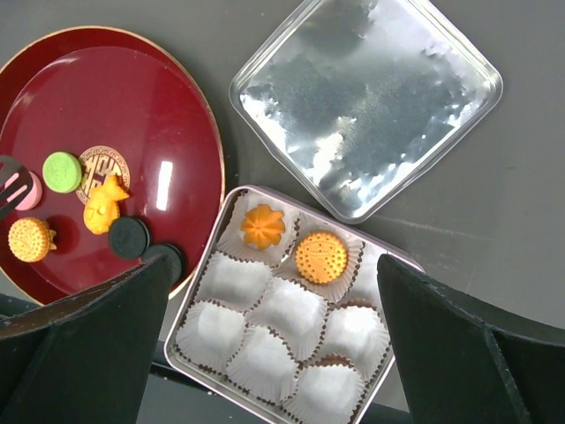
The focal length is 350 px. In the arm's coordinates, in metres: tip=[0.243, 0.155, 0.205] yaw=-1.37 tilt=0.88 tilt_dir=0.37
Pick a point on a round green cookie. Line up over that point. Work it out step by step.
Round green cookie: pixel (62, 167)
Going straight down, the gripper lands at: (312, 235)
Error right in the image ≈ -0.273 m
Error up in the image ≈ 0.068 m
Image right, in the arm's axes = (cos(yaw), sin(yaw)) = (cos(-1.37), sin(-1.37)) = (0.199, -0.980)
Image up, in the arm's axes = (-sin(yaw), cos(yaw)) = (0.980, 0.199)
Move = error right · image right + error up · image up = -0.273 · (0.199, -0.980) + 0.068 · (0.980, 0.199) = (0.012, 0.281) m
New position = tip + move = (0.243, 0.155) + (0.012, 0.281) = (0.255, 0.436) m
Distance to move = √(0.012² + 0.281²) = 0.281 m
Lined up before moving (within 0.02 m)? 0.281 ≥ 0.02, so no
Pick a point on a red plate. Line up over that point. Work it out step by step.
Red plate: pixel (97, 93)
Going straight down, the gripper lands at: (312, 235)
Error right in the image ≈ -0.234 m
Error up in the image ≈ 0.148 m
Image right, in the arm's axes = (cos(yaw), sin(yaw)) = (cos(-1.37), sin(-1.37)) = (0.199, -0.980)
Image up, in the arm's axes = (-sin(yaw), cos(yaw)) = (0.980, 0.199)
Move = error right · image right + error up · image up = -0.234 · (0.199, -0.980) + 0.148 · (0.980, 0.199) = (0.098, 0.259) m
New position = tip + move = (0.243, 0.155) + (0.098, 0.259) = (0.341, 0.414) m
Distance to move = √(0.098² + 0.259²) = 0.277 m
Lined up before moving (within 0.02 m)? 0.277 ≥ 0.02, so no
